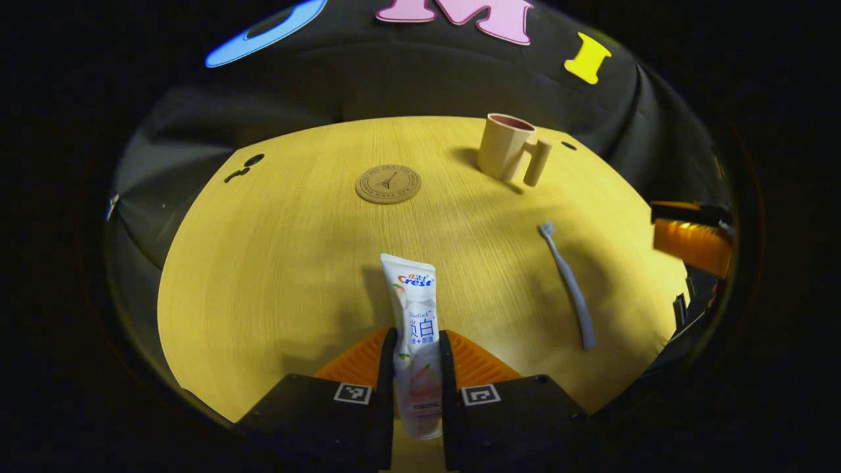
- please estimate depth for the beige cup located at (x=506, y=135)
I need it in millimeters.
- 234 millimeters
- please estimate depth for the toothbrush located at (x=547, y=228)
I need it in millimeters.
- 240 millimeters
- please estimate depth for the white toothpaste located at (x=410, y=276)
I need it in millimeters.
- 146 millimeters
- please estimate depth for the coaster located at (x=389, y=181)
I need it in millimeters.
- 273 millimeters
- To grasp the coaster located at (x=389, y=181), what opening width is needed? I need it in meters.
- 0.088 meters
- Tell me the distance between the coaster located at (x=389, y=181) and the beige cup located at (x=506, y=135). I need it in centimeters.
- 17.8 centimeters
